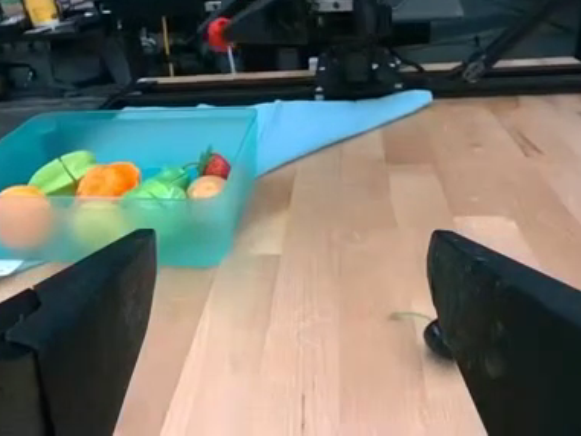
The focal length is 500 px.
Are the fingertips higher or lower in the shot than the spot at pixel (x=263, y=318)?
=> Higher.
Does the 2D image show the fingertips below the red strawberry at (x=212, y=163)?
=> Yes.
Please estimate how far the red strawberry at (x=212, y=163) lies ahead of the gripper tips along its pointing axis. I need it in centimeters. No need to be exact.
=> 36 cm.
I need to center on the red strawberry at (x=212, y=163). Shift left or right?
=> Left.
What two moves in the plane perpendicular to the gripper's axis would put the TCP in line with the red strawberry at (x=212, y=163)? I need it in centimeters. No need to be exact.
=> Left 5 cm and down 11 cm.
